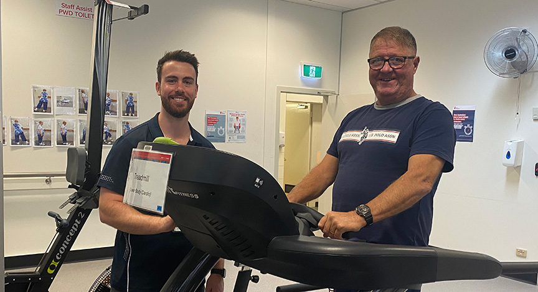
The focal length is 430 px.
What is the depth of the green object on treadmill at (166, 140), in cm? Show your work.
Endpoints: (152, 141), (178, 143)
Actual span ≈ 5.3 cm
Span in the image = √((178 − 152)² + (143 − 141)²) = 26 px
Depth = focal length × actual span / span in the image = 430 × 5.3 / 26 = 87.7 cm
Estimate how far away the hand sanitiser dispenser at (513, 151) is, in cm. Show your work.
Endpoints: (514, 139), (514, 167)
Actual span ≈ 27.1 cm
Span in the image = 167 − 139 = 28 px
Depth = focal length × actual span / span in the image = 430 × 27.1 / 28 = 416.2 cm
